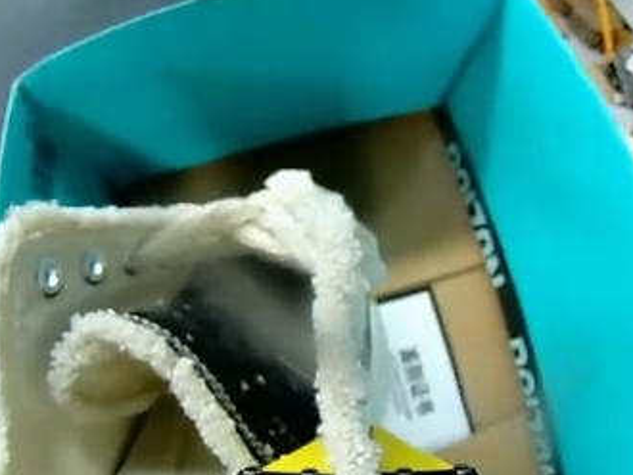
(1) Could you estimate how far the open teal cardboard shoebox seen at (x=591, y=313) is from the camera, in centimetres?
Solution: Estimated at 17.9 centimetres.
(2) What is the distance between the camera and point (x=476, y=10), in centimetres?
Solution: It's roughly 21.3 centimetres from the lens.
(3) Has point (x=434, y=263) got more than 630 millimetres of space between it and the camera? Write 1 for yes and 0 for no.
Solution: 0
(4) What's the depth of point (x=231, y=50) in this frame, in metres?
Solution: It's roughly 0.211 metres from the lens.
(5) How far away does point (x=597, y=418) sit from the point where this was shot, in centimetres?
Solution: Somewhere near 17.3 centimetres.
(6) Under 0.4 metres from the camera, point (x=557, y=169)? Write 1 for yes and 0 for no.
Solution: 1
